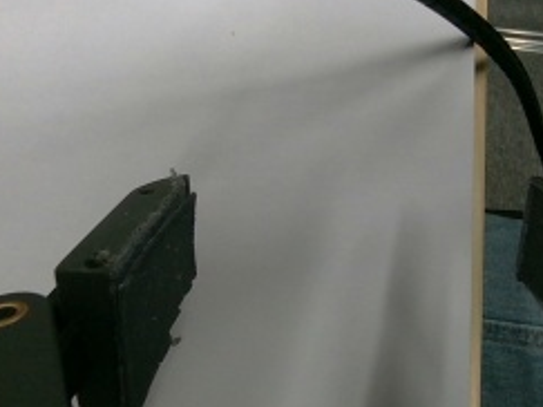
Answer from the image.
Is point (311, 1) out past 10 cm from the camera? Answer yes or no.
yes
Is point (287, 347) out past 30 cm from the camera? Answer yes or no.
no
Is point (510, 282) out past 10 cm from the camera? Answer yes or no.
yes
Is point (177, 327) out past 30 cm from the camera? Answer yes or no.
no
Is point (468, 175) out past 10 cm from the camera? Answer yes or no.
yes
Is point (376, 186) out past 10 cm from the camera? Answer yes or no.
yes
